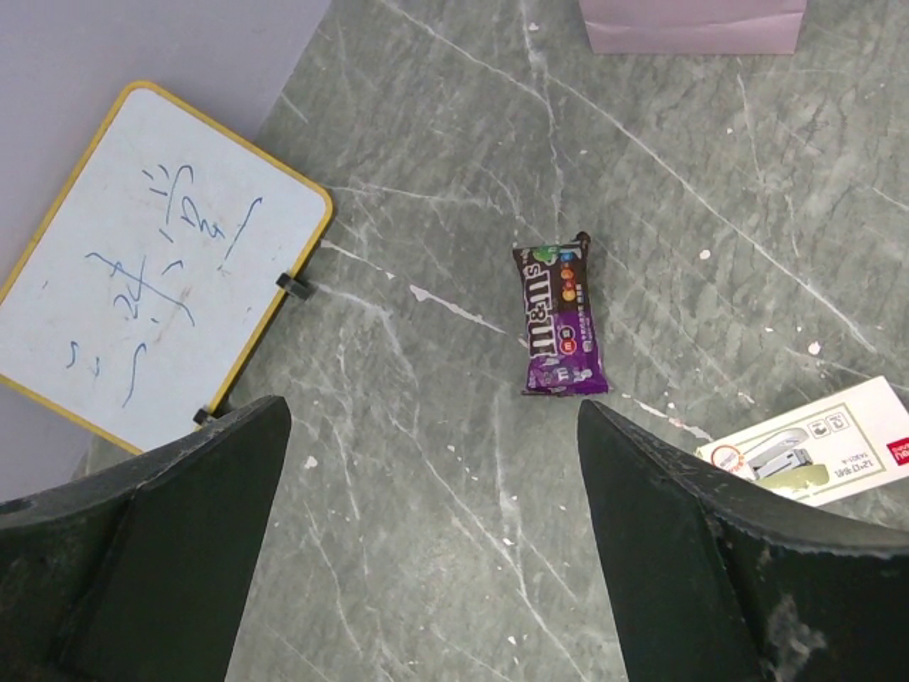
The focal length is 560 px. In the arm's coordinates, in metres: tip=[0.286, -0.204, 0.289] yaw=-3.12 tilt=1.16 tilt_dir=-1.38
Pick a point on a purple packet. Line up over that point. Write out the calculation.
Purple packet: pixel (565, 365)
Where the gripper would land: (606, 462)
Gap right in the image ≈ -0.022 m
Gap up in the image ≈ 0.068 m
Image right, in the arm's axes = (cos(yaw), sin(yaw)) = (cos(-3.12), sin(-3.12)) = (-1.000, -0.022)
Image up, in the arm's axes = (-sin(yaw), cos(yaw)) = (0.022, -1.000)
Move = gap right * image right + gap up * image up = -0.022 * (-1.000, -0.022) + 0.068 * (0.022, -1.000) = (0.023, -0.068) m
New position = tip + move = (0.286, -0.204) + (0.023, -0.068) = (0.309, -0.272) m
Length of the move = sqrt(0.023^2 + (-0.068)^2) = 0.072 m
Lined up already (within 0.02 m)? 0.072 >= 0.02, so no
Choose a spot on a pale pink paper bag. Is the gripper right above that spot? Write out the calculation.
Pale pink paper bag: pixel (622, 27)
Where the gripper would land: (606, 462)
Gap right in the image ≈ 0.041 m
Gap up in the image ≈ 0.326 m
Image right, in the arm's axes = (cos(yaw), sin(yaw)) = (cos(-3.12), sin(-3.12)) = (-1.000, -0.022)
Image up, in the arm's axes = (-sin(yaw), cos(yaw)) = (0.022, -1.000)
Move = gap right * image right + gap up * image up = 0.041 * (-1.000, -0.022) + 0.326 * (0.022, -1.000) = (-0.034, -0.327) m
New position = tip + move = (0.286, -0.204) + (-0.034, -0.327) = (0.252, -0.531) m
Length of the move = sqrt((-0.034)^2 + (-0.327)^2) = 0.329 m
Lined up (within 0.02 m)? 0.329 >= 0.02, so no
